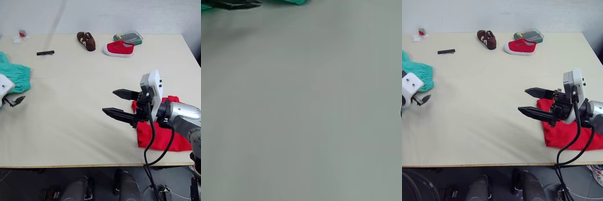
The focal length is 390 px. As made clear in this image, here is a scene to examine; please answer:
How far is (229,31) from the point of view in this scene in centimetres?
49.3

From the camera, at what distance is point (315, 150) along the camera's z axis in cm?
30.4

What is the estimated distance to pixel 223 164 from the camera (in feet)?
1.02

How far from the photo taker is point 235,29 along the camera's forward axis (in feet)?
1.63

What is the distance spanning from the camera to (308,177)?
28.7 cm

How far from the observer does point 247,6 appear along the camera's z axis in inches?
18.21

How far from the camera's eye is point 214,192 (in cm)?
29.2

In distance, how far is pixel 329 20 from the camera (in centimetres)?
46.8

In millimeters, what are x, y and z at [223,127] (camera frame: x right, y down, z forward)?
(-71, 25, 345)

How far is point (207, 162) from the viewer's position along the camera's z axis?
0.32m
